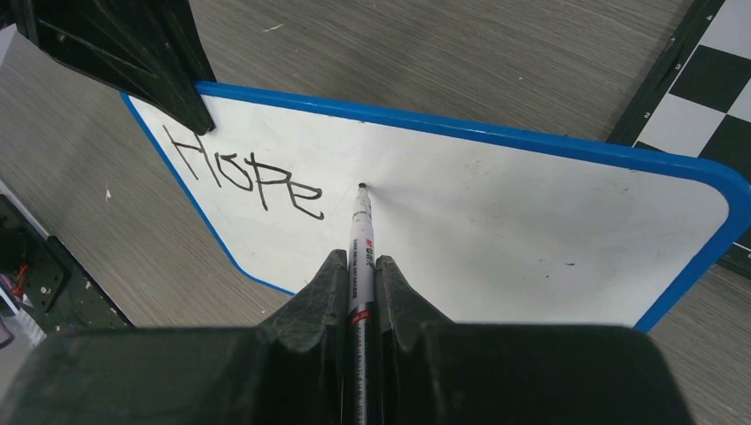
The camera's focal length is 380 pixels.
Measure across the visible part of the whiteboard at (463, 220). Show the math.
Real size ≈ 30.3 cm
Opposite edges: (175, 176), (713, 260)
Size in the image = sqrt((713 - 175)^2 + (260 - 176)^2) = 545 px
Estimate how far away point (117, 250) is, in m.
0.465
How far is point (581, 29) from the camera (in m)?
0.295
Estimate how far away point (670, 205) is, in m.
0.131
